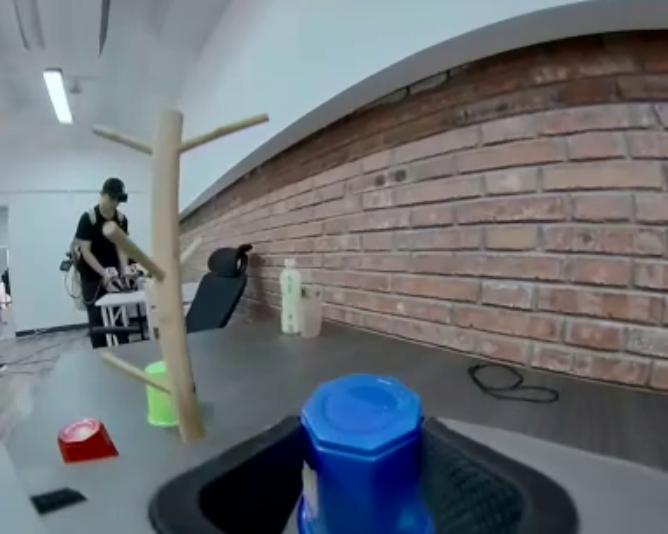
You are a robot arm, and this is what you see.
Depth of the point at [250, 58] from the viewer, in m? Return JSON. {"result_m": 1.153}
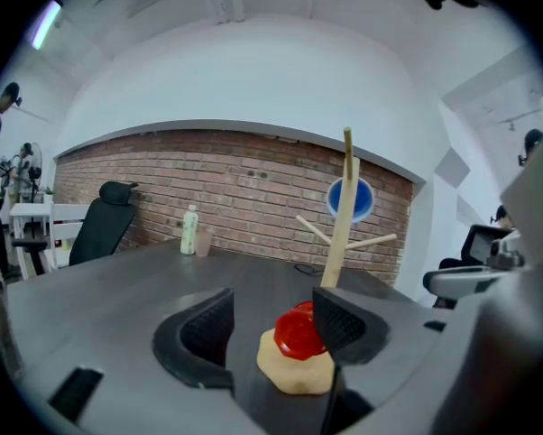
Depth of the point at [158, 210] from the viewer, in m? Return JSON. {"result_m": 0.740}
